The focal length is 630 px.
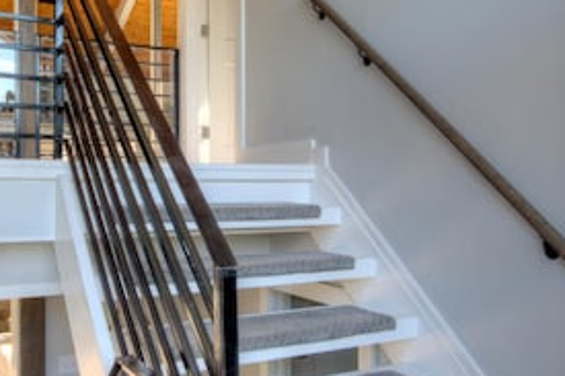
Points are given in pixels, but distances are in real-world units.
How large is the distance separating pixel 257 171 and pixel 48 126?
2.36 m

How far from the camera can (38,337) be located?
158 inches

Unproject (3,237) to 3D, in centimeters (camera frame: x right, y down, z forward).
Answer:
(-104, 18, 228)

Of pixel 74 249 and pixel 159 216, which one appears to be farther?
pixel 74 249

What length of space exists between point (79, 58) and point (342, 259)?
1312 millimetres

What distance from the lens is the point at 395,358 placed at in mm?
2474

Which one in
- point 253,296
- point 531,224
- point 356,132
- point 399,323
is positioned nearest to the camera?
point 531,224

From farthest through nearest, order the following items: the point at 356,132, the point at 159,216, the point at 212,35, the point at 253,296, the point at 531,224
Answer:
the point at 212,35 > the point at 253,296 > the point at 356,132 > the point at 531,224 > the point at 159,216

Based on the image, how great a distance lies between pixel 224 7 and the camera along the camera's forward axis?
482cm

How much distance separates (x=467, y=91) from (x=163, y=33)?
631 centimetres

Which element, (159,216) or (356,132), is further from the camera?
(356,132)

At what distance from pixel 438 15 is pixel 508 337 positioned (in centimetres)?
120

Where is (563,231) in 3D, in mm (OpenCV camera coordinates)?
(849, 132, 1954)

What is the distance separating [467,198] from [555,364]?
0.62 metres

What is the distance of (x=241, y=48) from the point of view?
3901mm

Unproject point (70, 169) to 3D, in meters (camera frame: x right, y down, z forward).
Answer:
(-0.82, -0.07, 2.39)

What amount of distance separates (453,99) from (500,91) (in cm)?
21

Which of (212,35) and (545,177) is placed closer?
(545,177)

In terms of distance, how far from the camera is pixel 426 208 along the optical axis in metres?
2.47

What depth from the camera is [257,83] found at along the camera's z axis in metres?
3.77

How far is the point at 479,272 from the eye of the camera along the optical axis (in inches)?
87.8

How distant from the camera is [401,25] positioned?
2624mm

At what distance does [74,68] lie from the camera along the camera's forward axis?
96.0 inches
